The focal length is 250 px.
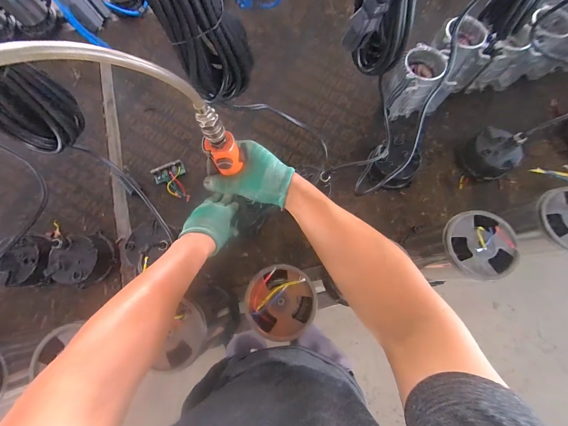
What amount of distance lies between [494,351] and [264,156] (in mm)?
1620

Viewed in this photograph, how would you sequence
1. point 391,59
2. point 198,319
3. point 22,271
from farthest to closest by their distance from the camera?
point 22,271, point 198,319, point 391,59

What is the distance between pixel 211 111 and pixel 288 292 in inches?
11.85

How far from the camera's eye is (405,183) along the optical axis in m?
0.629

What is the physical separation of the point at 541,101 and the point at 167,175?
3.609 feet

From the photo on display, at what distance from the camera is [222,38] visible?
0.279 metres

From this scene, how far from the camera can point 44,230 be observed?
0.637 metres

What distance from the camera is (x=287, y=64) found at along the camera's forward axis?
72.4cm

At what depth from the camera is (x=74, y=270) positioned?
0.554 metres

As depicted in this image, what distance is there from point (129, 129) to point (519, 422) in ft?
2.947

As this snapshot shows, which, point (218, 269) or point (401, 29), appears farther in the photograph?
point (218, 269)

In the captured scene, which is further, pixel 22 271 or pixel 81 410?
pixel 22 271

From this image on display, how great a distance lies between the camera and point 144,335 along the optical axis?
291mm

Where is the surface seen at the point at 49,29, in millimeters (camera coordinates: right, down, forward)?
(-719, -564, 764)

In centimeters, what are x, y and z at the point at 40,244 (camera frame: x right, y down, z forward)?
(-55.6, 7.2, 56.7)

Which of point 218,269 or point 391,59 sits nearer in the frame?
point 391,59

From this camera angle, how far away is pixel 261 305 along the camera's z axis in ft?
1.312

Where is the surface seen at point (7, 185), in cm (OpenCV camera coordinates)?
(-71.9, -7.1, 64.7)

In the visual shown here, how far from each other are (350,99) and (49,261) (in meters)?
0.859

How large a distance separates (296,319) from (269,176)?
0.234 m

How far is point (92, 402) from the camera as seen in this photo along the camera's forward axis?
0.743 ft

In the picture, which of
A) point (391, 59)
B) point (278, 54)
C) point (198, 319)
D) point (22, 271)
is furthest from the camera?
point (278, 54)

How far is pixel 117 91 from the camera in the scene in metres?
0.723
